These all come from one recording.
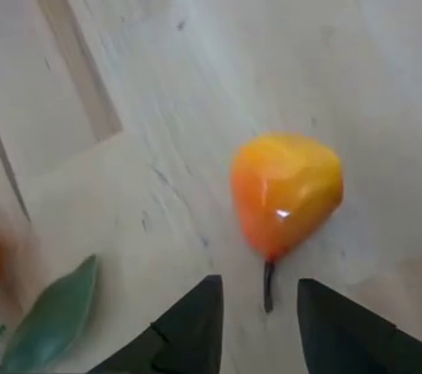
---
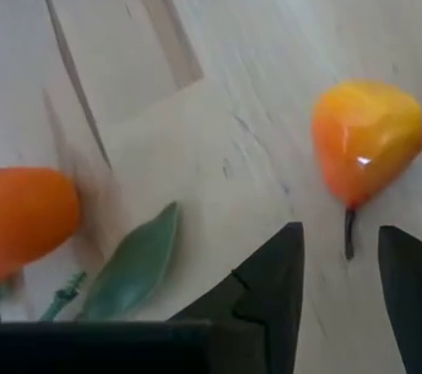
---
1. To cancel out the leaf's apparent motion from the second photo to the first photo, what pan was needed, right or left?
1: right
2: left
2
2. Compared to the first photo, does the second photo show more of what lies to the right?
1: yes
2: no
2
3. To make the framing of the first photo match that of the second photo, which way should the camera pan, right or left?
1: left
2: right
1
